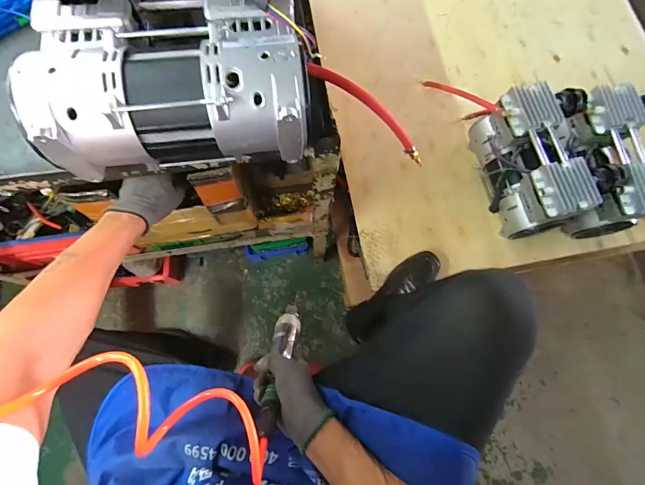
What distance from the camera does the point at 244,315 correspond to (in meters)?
1.152

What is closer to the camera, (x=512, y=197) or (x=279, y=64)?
(x=279, y=64)

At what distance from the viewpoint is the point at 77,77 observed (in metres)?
0.347

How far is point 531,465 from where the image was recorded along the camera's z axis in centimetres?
112.2

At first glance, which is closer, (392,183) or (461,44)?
(392,183)

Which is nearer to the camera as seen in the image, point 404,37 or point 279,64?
point 279,64

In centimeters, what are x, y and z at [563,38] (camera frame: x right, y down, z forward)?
(74.5, -62.8, 107.0)

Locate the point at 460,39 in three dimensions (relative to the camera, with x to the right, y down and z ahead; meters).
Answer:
(0.390, -0.572, 0.980)

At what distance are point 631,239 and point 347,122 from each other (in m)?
0.807

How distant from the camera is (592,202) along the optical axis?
679mm

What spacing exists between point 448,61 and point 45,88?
39.14 inches

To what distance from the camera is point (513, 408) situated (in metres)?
1.142

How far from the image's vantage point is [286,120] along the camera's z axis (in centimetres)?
36.6

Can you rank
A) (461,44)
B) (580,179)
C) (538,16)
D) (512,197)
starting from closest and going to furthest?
(580,179)
(512,197)
(461,44)
(538,16)

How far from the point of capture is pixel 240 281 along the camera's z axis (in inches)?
45.82

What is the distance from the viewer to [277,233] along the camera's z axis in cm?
86.6

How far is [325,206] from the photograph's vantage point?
0.700 metres

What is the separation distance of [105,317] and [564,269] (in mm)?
1515

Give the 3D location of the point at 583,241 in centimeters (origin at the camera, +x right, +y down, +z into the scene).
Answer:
(64.3, -0.2, 85.4)

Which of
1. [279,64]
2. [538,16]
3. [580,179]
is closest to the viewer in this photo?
[279,64]

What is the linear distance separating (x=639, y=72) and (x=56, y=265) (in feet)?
4.740

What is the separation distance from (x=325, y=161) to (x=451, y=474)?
0.425m

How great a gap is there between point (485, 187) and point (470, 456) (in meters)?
0.681
